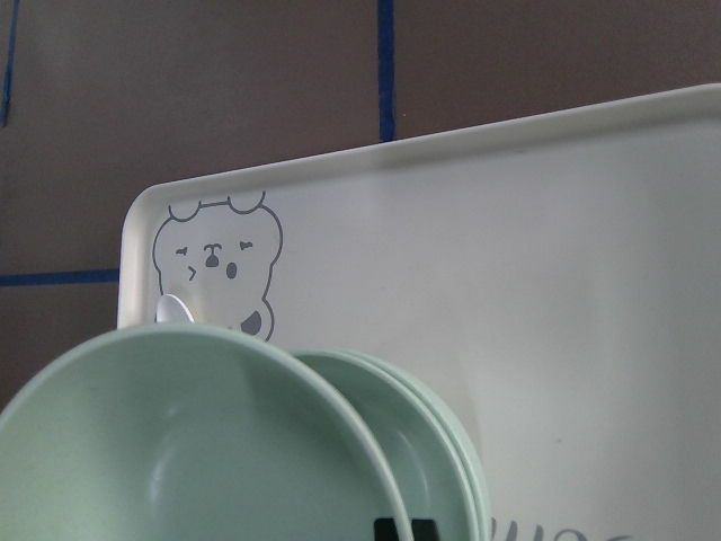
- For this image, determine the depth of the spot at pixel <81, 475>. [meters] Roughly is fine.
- 0.18 meters
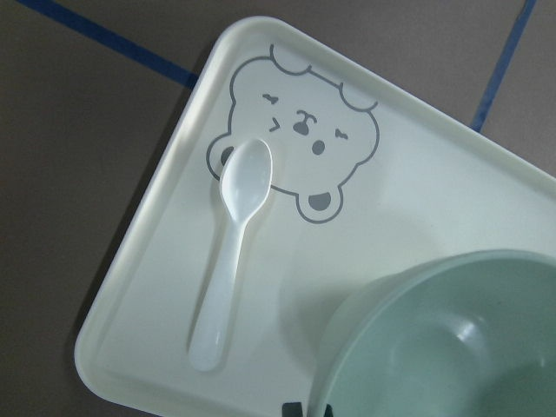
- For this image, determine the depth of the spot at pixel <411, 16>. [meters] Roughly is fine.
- 0.29 meters
